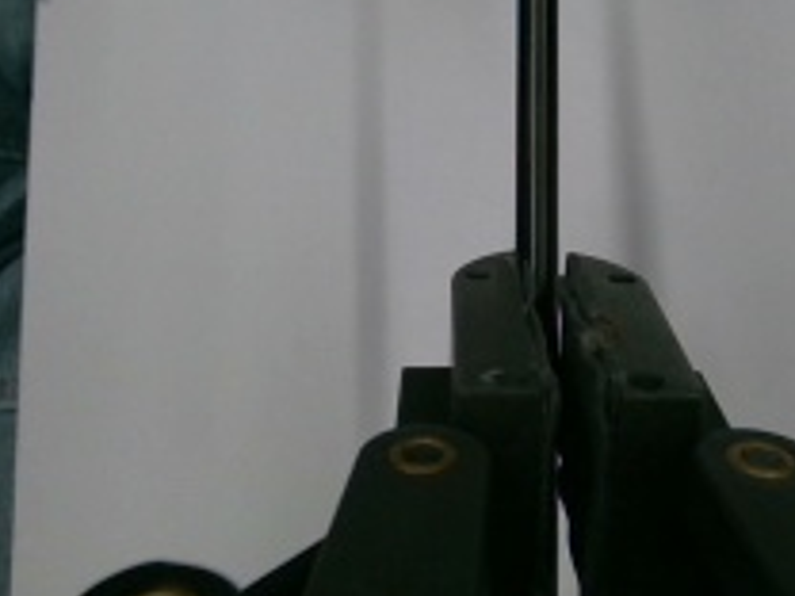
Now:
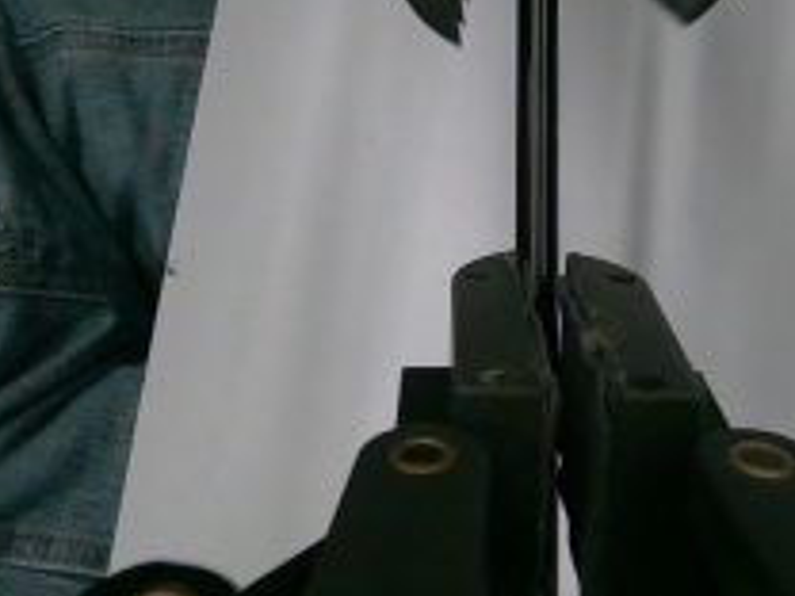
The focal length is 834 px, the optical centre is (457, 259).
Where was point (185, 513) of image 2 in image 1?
[91, 212]
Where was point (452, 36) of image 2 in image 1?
moved
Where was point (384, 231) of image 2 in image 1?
out of view
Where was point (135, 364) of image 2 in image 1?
hidden
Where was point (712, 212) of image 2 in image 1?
out of view
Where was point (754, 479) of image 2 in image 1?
on the gripper
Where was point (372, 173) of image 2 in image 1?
out of view
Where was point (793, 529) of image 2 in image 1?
on the gripper
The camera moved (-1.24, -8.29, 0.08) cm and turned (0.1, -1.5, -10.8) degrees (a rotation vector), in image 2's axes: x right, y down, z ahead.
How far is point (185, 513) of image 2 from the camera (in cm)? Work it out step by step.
In image 1: (91, 212)
Lens distortion: small
Corrected for the turn = (91, 212) rotated by (-0.1, 1.5, 10.8) degrees = (132, 149)
Shift in y = 149 - 513 = -364 px
Pixels from centre = 149 - 259 = -110 px
Depth = (focal length × move down - pixels from centre × move ahead) / shift = (834 × (-8.29) - (-110) × 0.08) / (-364) = (-6913.86 - (-8.8)) / (-364) = -6905.06 / (-364) = 19.0 cm
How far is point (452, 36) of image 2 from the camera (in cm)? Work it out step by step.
In image 1: it moved, so can't triangulate
Depth ≈ 10.1 cm
